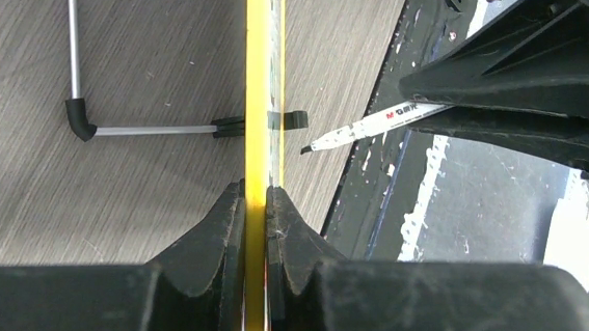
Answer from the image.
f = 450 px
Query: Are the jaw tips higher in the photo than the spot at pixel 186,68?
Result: No
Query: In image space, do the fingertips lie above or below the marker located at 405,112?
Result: Below
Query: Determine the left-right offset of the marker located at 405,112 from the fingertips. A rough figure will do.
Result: 7 cm right
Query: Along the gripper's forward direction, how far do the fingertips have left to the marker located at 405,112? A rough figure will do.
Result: About 7 cm
